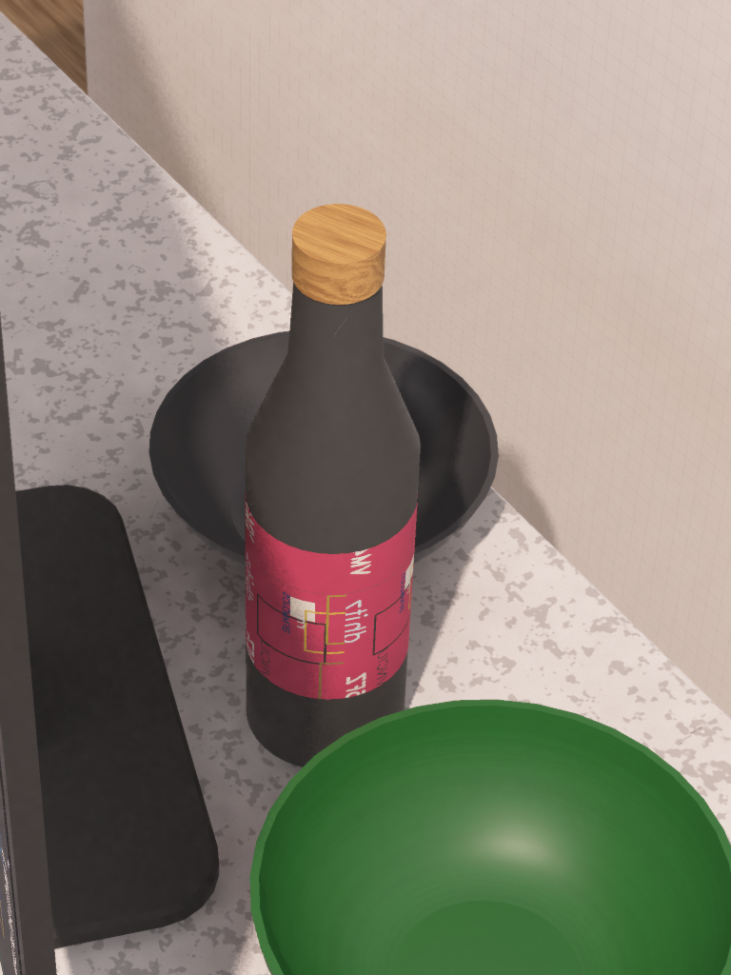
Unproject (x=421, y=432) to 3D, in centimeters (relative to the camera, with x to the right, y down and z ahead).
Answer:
(2.3, -2.2, 111.2)

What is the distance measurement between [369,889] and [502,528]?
19.8cm

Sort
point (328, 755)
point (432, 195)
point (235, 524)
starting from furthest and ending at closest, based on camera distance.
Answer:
1. point (432, 195)
2. point (235, 524)
3. point (328, 755)

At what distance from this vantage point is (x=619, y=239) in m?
1.172

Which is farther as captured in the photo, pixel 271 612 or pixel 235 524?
pixel 235 524

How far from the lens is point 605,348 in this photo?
3.990 feet

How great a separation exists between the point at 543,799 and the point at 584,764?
21mm

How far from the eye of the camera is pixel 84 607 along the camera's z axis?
3.427 ft

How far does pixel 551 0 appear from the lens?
114.3 centimetres

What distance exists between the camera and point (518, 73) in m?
1.186

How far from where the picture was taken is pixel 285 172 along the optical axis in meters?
1.409

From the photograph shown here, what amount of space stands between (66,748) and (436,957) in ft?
0.524

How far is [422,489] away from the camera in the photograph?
43.31 inches

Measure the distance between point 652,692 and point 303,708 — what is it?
5.63 inches

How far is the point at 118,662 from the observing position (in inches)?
40.36

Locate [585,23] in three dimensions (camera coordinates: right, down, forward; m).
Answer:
(0.092, -0.193, 1.128)

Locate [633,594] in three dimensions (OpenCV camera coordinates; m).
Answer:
(0.127, 0.051, 1.282)

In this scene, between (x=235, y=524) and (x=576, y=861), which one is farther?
(x=235, y=524)

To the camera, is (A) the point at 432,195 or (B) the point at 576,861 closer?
(B) the point at 576,861

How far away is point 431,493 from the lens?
109.6 cm

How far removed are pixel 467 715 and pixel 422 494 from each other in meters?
0.162

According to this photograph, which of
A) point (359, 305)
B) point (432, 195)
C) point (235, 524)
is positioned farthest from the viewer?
point (432, 195)

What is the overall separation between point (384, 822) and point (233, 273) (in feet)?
1.088
